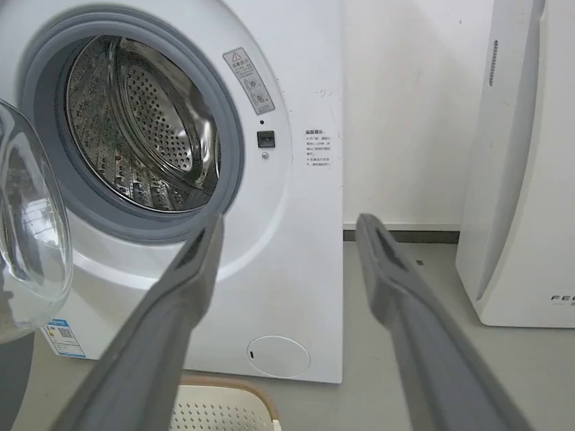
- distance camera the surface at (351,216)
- 1.012 meters
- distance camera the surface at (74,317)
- 0.641 meters
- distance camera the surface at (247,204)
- 0.482 meters
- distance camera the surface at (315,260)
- 0.489 meters
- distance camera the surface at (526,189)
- 0.553 meters
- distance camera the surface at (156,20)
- 0.383 meters
